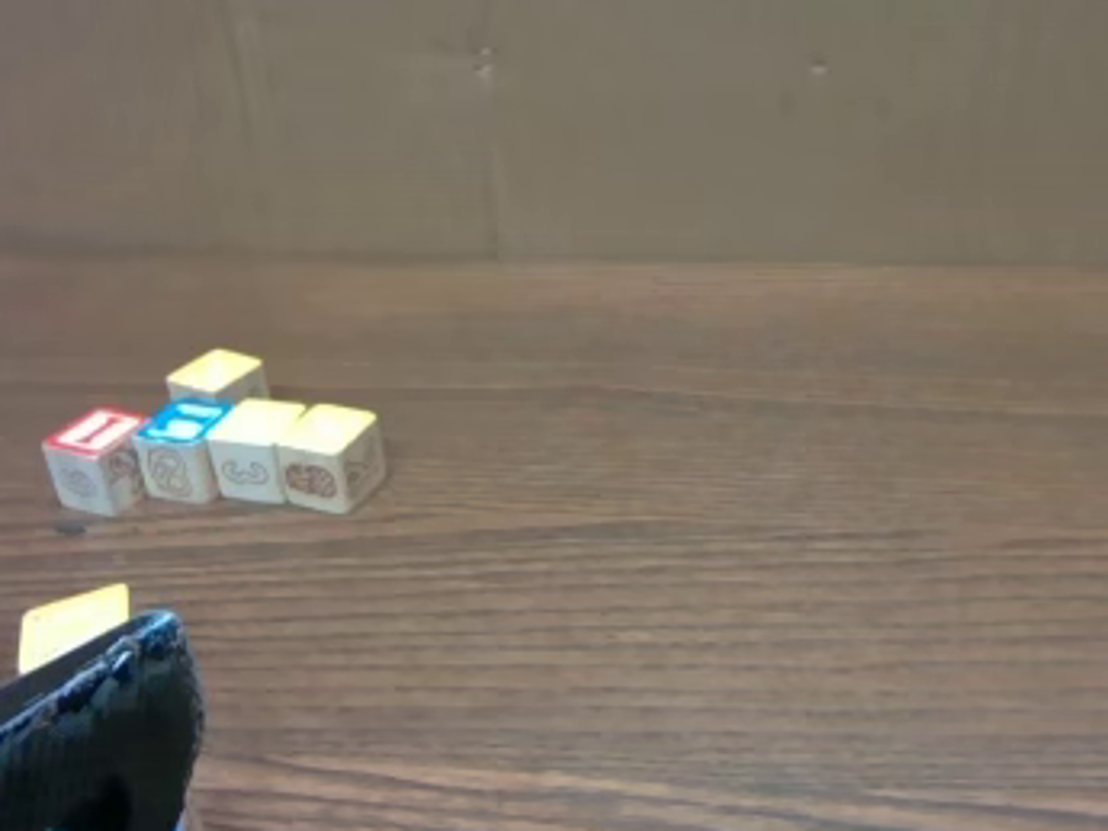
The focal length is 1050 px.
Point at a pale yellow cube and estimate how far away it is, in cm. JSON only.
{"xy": [223, 376], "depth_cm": 45.9}
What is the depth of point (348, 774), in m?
0.307
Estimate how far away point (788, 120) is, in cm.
59.9
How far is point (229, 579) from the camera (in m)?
0.386
